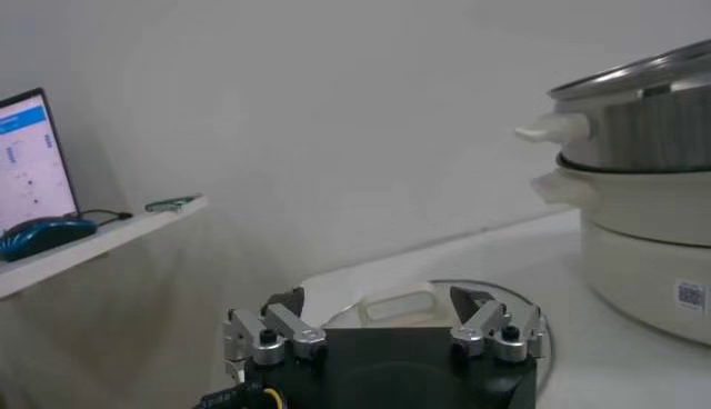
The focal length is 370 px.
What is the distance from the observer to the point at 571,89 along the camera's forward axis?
31.3cm

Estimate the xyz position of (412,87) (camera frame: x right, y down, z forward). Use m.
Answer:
(0.092, -0.207, 0.627)

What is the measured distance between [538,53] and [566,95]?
327 millimetres

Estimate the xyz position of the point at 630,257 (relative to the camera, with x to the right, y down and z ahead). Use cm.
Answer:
(23.0, 4.2, 30.6)

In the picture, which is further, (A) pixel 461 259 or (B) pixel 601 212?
(A) pixel 461 259

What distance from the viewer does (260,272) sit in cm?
74.1

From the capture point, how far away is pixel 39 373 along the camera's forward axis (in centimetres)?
86.0

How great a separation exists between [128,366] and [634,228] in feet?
3.227

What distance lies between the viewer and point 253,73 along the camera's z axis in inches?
25.67

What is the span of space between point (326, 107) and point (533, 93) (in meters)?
0.355

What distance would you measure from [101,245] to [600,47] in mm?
756

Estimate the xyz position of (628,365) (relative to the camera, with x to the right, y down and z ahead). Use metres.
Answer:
(0.216, 0.126, 0.290)

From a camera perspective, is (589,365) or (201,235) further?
(201,235)

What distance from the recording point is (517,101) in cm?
61.4

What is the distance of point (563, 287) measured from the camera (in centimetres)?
42.1

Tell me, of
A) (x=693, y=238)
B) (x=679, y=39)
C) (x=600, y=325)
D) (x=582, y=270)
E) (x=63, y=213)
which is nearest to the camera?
(x=693, y=238)

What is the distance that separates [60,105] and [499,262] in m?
0.853

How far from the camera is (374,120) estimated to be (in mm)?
647

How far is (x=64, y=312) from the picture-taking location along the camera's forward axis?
0.813m

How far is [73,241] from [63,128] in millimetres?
413

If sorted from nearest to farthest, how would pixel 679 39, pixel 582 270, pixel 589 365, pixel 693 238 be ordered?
1. pixel 693 238
2. pixel 589 365
3. pixel 582 270
4. pixel 679 39

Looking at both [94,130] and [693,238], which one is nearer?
[693,238]

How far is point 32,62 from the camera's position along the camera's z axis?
0.690 metres
